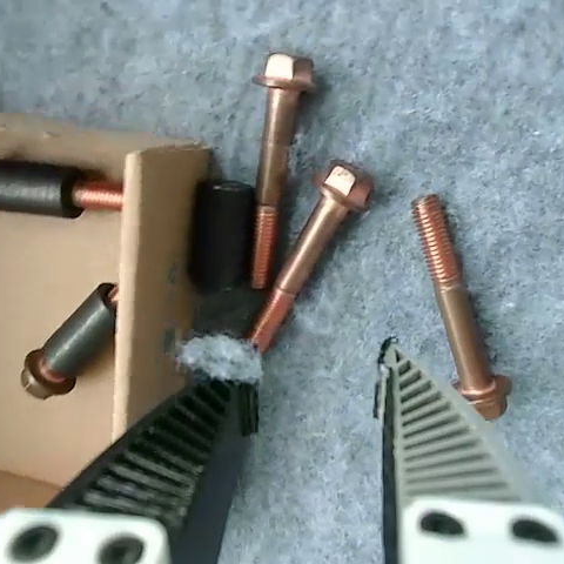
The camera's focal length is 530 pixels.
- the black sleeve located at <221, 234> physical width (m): 0.021
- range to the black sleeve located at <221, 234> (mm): 171
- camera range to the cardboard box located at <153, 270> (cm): 15.2
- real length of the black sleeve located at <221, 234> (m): 0.037
